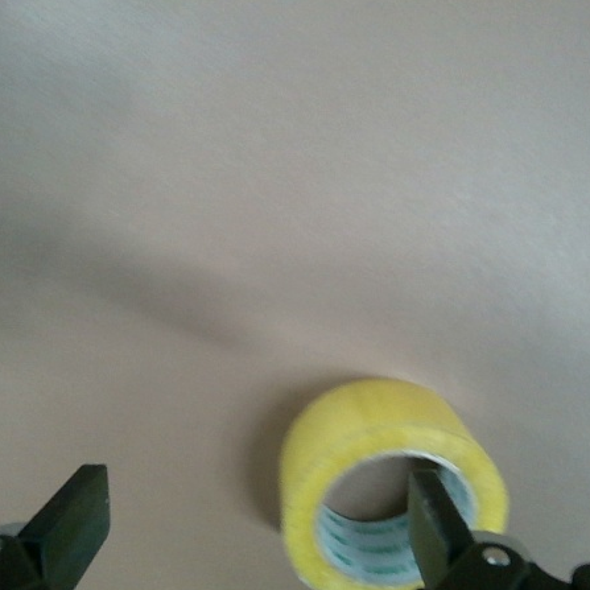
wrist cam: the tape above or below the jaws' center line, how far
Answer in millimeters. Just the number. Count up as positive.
-86
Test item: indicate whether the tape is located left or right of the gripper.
right
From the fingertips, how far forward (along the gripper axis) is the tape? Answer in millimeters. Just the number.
102
